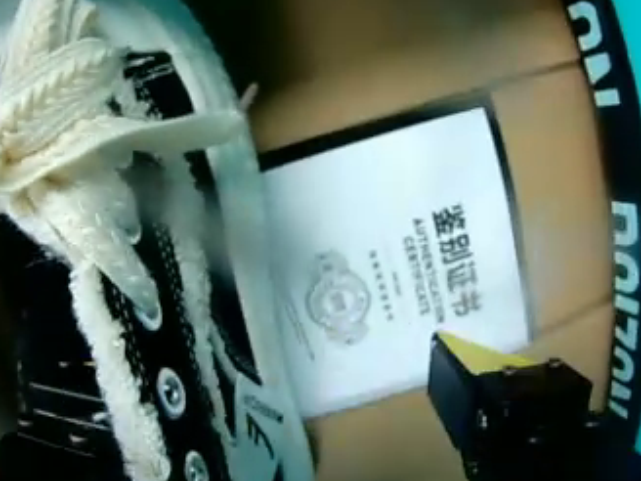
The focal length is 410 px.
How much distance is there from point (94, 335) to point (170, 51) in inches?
3.11

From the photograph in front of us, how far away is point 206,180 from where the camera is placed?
0.111m

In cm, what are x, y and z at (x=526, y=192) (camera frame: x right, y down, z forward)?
(8.3, -1.7, 15.1)

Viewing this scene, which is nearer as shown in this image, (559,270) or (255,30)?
(255,30)

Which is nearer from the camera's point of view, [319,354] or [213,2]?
[213,2]

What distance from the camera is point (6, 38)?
0.266 feet

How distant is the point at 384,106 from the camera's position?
0.475 feet

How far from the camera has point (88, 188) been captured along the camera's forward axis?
75 mm

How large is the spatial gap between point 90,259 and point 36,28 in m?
0.057

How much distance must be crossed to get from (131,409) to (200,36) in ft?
0.352

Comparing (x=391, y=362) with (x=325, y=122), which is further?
(x=391, y=362)

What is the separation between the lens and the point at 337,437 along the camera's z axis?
178 millimetres

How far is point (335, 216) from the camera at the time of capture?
0.155 m

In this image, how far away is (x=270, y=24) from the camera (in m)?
0.137

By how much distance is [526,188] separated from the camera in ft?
0.495

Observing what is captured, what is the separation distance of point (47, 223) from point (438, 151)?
130mm

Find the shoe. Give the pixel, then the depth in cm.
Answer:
(110,298), 7.0 cm

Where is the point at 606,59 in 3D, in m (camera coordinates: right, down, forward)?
(0.110, -0.065, 0.118)
